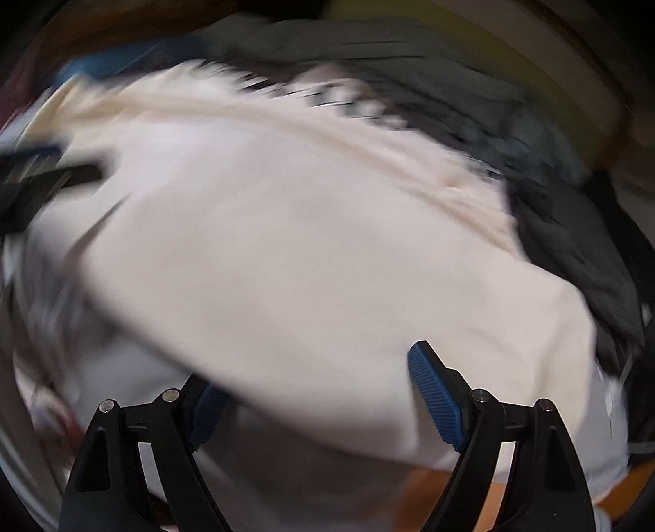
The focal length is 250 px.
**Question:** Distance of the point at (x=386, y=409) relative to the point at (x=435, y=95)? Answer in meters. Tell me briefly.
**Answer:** Roughly 0.839 m.

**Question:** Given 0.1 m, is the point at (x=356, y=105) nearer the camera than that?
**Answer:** No

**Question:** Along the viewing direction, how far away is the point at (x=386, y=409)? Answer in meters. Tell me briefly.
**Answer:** Roughly 0.102 m.

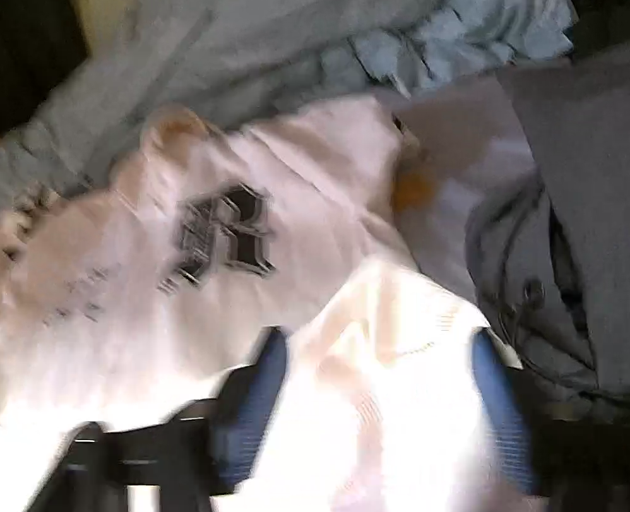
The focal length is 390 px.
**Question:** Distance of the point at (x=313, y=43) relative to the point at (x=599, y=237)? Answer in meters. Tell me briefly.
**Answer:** Roughly 0.555 m.

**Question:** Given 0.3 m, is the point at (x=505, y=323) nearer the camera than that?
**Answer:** Yes

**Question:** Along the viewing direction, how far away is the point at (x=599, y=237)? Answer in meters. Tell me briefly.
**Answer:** Roughly 0.111 m.

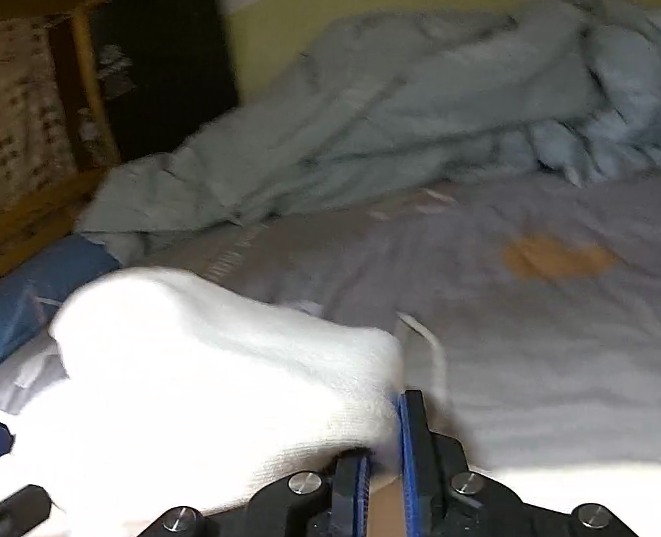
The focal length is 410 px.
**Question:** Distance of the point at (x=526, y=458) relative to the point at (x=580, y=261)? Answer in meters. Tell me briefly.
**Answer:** Roughly 0.256 m.

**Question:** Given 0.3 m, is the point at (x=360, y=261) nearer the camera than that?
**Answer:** No

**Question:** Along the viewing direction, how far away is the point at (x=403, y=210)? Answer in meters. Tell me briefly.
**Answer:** Roughly 0.660 m.

